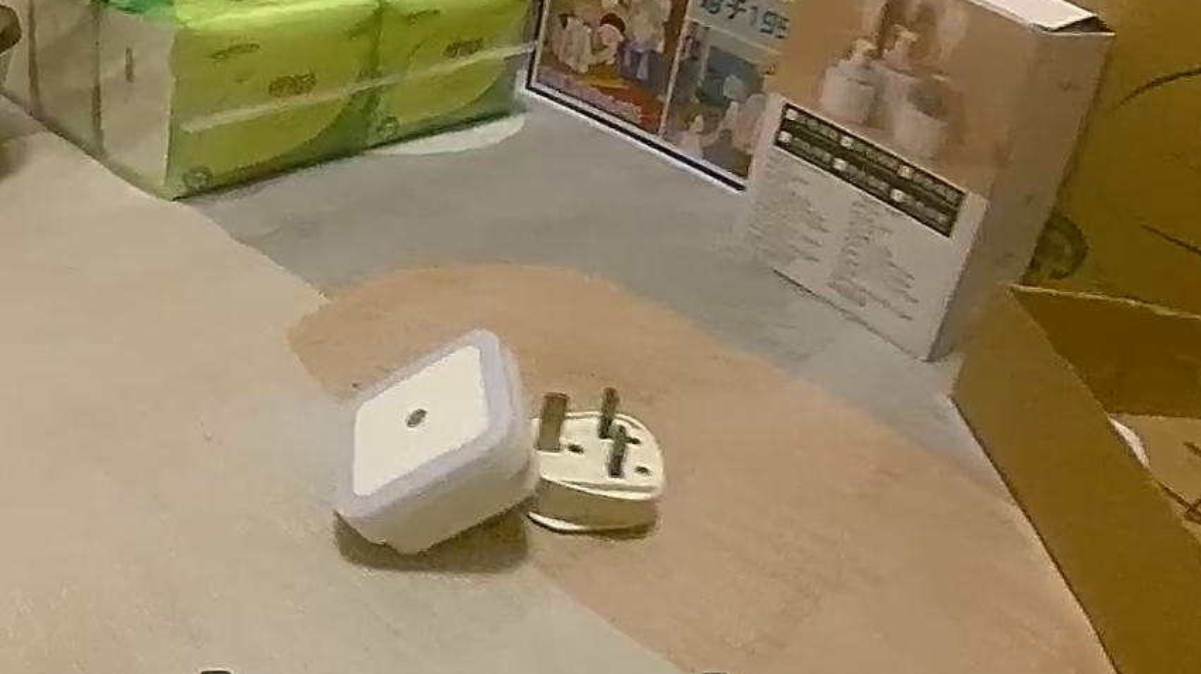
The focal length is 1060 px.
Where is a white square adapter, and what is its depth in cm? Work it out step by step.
Pixel: (445, 437)
Opposite edges: (333, 499), (526, 402)
Apparent span = sqrt((526 - 333)^2 + (499 - 402)^2) = 216 px
True span: about 6.8 cm
Depth = focal length * true span / apparent span = 1060 * 6.8 / 216 = 33.4 cm
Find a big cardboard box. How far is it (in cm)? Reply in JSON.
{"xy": [1049, 367], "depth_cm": 38.6}
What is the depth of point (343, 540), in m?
0.338
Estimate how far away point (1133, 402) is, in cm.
47.5
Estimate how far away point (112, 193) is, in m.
0.505
